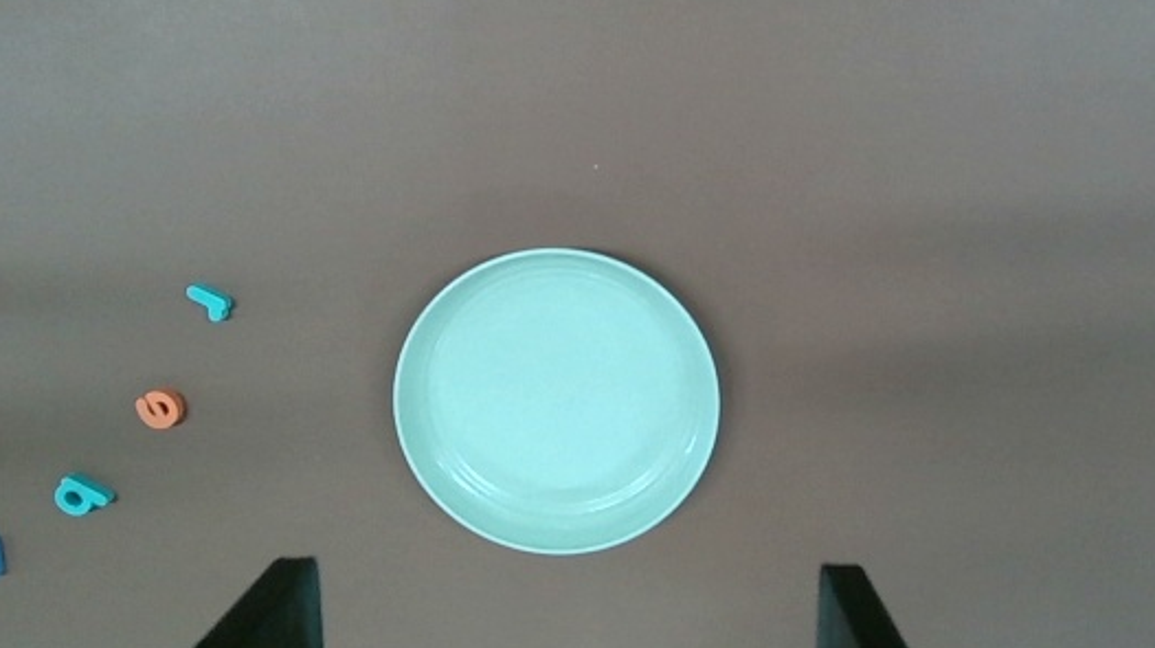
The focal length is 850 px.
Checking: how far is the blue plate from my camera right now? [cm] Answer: Approx. 53.6 cm
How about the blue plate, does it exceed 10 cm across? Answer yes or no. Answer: Yes
